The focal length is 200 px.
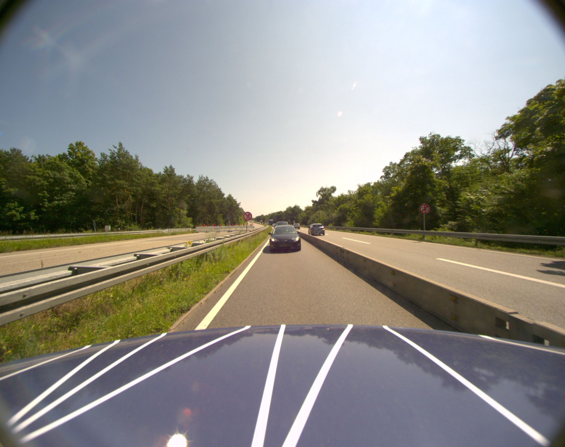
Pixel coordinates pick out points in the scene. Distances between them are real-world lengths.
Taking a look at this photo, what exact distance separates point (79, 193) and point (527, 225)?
54.7m

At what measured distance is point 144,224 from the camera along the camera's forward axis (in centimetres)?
4012

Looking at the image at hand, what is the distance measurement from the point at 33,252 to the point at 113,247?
11.5ft

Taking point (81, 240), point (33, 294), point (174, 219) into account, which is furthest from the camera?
point (174, 219)

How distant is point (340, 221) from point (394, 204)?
19.7 m

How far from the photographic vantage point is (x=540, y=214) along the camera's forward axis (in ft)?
35.2

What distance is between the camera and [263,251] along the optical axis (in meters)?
12.2

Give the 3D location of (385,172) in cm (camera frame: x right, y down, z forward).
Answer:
(2415, -1247, 4695)

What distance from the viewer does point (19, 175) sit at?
93.2 ft

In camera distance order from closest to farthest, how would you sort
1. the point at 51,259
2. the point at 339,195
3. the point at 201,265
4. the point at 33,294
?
the point at 33,294 → the point at 201,265 → the point at 51,259 → the point at 339,195

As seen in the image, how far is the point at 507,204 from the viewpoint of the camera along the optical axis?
11807 millimetres

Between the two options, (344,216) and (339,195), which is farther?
(339,195)

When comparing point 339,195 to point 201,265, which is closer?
point 201,265

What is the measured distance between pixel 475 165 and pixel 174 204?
56.1 meters

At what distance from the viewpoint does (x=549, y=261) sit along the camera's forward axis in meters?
7.43

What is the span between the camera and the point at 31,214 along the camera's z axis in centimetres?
2867

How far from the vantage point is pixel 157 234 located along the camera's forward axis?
23.9 m

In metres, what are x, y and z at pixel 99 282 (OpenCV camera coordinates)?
(-2.60, 0.80, 2.80)

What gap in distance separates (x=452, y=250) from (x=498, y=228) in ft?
17.4

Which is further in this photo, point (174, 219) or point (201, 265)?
point (174, 219)

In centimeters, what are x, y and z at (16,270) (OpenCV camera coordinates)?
(-863, 144, 640)

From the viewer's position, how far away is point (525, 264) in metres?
7.12

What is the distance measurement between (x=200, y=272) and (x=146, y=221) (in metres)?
48.7
